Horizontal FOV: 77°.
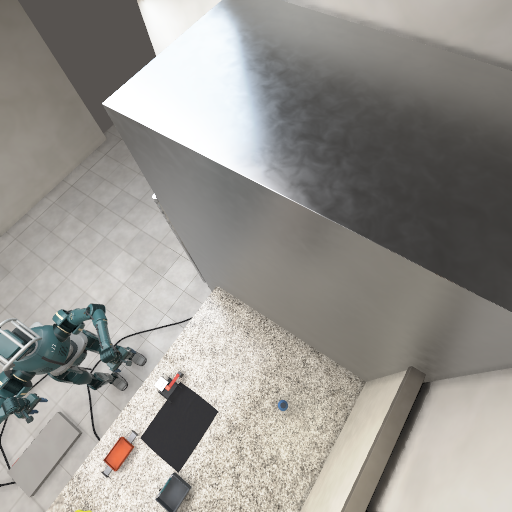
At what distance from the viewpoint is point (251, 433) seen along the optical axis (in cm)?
196.1

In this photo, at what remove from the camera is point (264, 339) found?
219.4cm

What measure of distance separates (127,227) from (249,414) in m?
2.62

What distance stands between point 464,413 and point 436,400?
0.770 ft

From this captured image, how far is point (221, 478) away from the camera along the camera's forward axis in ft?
6.15

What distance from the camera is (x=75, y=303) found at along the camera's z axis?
339.3 centimetres

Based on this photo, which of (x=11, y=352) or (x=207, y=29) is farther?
(x=11, y=352)

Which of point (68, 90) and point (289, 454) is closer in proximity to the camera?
point (289, 454)

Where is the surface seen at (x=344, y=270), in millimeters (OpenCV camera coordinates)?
(270, 44, 986)

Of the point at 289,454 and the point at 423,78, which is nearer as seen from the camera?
the point at 423,78

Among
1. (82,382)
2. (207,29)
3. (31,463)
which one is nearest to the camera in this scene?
(207,29)

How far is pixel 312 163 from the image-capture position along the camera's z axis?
890 mm

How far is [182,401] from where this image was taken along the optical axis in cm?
206.1

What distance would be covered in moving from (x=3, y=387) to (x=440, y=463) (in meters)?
2.10

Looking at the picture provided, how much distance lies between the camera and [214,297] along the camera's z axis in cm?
234.4

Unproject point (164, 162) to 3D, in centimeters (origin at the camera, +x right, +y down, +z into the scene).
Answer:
(-32.1, -32.8, 113.3)

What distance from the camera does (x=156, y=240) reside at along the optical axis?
11.987 ft

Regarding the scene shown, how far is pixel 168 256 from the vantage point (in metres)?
3.56

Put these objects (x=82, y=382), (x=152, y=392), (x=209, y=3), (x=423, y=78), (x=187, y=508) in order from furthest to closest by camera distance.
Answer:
(x=82, y=382)
(x=152, y=392)
(x=187, y=508)
(x=209, y=3)
(x=423, y=78)

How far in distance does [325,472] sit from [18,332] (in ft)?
5.96

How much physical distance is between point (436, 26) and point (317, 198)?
780mm

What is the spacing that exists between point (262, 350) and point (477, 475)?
1486 mm

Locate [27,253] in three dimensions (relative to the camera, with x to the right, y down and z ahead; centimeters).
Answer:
(-261.0, -2.9, 369.0)
